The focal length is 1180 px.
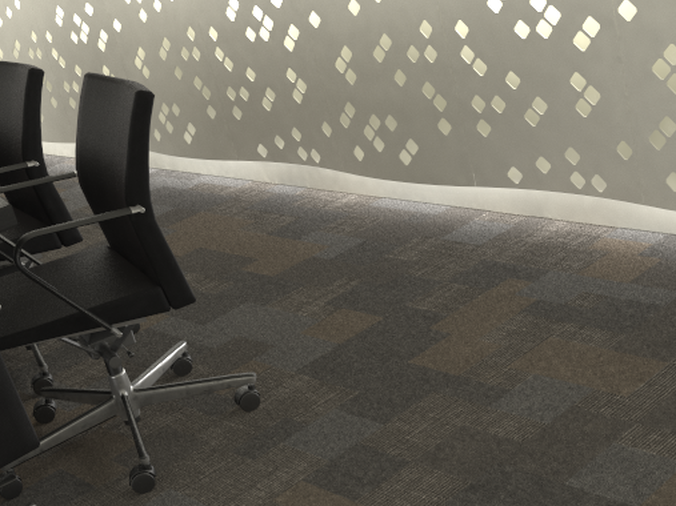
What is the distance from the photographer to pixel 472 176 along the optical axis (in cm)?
339

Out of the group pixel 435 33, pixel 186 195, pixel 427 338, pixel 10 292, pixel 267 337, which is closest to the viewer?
pixel 10 292

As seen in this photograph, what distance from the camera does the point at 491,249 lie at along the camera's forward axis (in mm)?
3205

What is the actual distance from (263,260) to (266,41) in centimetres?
78

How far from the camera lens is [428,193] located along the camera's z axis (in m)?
3.69

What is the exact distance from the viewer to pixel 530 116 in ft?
10.6

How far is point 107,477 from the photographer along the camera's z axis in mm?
2531

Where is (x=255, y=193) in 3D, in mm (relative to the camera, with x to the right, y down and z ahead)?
(-289, -211, 4251)

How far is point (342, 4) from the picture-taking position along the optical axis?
11.6 ft

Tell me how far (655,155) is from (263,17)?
59.2 inches

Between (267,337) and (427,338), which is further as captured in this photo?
(267,337)

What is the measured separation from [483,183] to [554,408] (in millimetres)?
1165

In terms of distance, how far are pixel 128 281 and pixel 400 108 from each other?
1.29m

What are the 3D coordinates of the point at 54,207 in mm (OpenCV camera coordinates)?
(-695, -114, 3017)

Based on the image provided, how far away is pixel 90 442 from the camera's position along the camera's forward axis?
106 inches

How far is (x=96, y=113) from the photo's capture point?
2617 millimetres

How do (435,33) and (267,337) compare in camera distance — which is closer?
(267,337)

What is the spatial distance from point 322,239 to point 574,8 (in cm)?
114

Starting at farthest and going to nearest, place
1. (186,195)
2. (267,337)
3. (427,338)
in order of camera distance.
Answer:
(186,195)
(267,337)
(427,338)

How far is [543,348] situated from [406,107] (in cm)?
114

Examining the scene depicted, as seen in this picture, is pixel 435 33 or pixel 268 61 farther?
pixel 268 61

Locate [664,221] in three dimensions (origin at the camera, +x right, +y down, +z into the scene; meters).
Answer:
(0.85, -0.08, 3.01)

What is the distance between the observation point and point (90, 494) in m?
2.48
